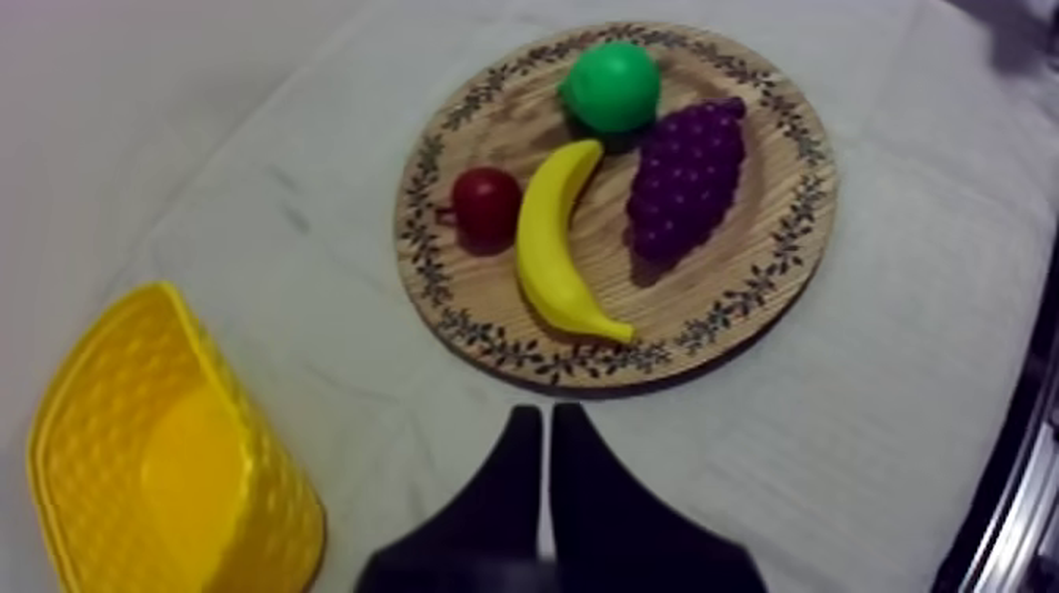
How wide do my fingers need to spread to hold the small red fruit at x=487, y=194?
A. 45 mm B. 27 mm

A

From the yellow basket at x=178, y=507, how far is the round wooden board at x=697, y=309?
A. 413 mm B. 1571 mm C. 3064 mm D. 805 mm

A

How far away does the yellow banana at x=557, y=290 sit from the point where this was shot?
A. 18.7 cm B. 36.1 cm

B

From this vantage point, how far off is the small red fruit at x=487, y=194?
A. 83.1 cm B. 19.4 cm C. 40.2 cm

C

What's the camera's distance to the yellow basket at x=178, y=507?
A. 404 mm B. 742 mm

A

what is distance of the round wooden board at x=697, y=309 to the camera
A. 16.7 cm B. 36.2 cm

B

